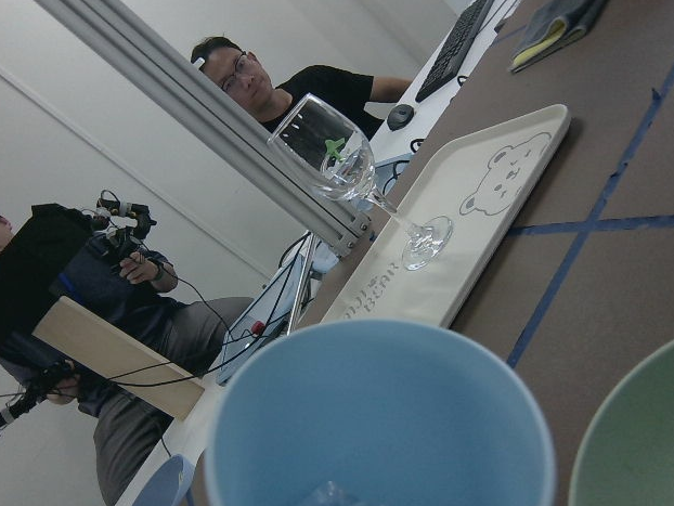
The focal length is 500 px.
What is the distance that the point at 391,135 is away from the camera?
4.463ft

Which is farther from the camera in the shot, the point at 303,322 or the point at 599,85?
the point at 303,322

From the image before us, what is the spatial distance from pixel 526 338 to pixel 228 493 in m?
0.250

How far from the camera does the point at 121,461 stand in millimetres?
1323

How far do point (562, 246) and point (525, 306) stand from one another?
0.177ft

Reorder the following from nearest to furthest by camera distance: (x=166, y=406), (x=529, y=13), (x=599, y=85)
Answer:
(x=599, y=85) → (x=529, y=13) → (x=166, y=406)

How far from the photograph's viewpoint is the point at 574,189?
0.404 meters

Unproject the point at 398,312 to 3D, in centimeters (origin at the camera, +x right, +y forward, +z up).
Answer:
(6.0, 49.7, -5.9)

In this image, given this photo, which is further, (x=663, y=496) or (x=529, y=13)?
(x=529, y=13)

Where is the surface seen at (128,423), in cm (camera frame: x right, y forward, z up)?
(-58.4, 140.4, -47.7)

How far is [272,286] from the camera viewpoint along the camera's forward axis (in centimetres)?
121.5

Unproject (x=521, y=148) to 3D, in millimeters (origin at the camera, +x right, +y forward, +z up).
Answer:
(187, 512, 105)

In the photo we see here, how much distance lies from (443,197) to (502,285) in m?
0.204

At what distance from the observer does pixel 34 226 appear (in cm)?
109.8

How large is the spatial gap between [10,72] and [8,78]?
3.5 centimetres

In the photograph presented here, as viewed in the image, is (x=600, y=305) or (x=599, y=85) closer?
(x=600, y=305)

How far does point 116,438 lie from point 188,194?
4.542ft

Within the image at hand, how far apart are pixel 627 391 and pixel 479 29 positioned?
49.36 inches

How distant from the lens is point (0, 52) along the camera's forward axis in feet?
7.215

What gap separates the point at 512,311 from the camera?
0.372 m

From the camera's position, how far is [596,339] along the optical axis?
0.297 meters

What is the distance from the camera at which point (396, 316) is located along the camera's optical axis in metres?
0.496

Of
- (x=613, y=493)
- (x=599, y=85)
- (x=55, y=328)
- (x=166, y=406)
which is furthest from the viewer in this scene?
(x=166, y=406)
